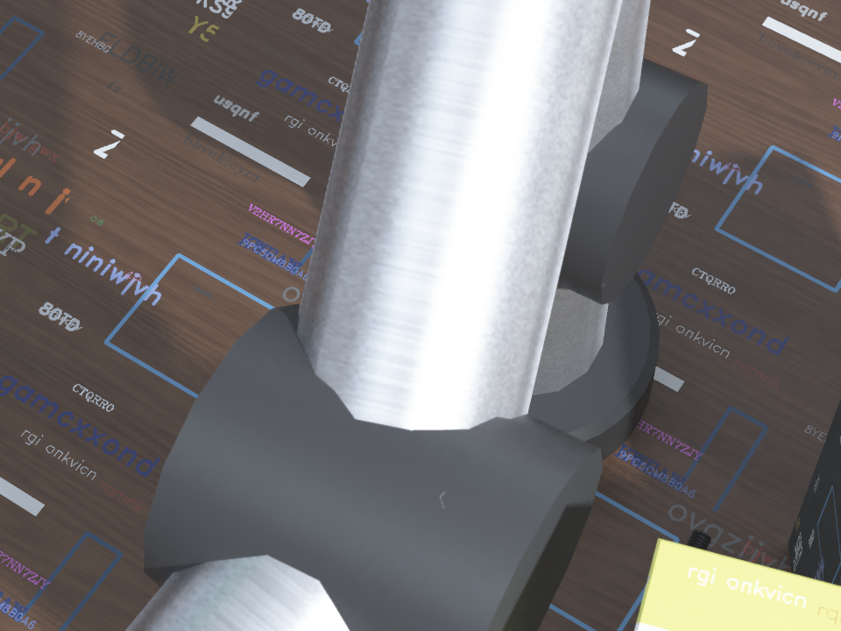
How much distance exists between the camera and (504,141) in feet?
1.600

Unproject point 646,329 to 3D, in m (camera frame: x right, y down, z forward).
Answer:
(0.089, 0.005, 0.798)

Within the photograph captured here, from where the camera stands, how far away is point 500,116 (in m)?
0.487

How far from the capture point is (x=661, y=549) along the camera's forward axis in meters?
0.460

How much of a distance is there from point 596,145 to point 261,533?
0.214 metres

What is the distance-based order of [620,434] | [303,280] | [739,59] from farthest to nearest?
[739,59], [303,280], [620,434]

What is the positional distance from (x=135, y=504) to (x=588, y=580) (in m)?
0.180

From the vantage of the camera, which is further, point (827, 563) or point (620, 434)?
point (620, 434)

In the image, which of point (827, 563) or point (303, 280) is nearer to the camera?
point (827, 563)

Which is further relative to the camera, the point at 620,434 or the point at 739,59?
the point at 739,59

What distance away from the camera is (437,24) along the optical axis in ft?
1.600

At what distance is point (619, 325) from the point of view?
79.9cm

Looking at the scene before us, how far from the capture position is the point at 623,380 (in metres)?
0.786

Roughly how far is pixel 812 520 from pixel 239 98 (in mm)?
323

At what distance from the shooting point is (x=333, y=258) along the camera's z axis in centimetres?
49.9

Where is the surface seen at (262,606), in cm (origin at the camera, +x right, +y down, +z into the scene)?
(-3.7, 6.9, 48.2)

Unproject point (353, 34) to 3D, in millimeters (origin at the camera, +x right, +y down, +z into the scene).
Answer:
(-30, -126, 916)

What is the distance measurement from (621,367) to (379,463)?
320 millimetres

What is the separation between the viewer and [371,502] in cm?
47.9

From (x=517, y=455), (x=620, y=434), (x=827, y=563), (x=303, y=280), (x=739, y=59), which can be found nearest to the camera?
(x=517, y=455)

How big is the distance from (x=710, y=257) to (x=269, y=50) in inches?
8.64

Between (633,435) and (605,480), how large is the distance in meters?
0.023

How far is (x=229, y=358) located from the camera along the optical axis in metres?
0.497
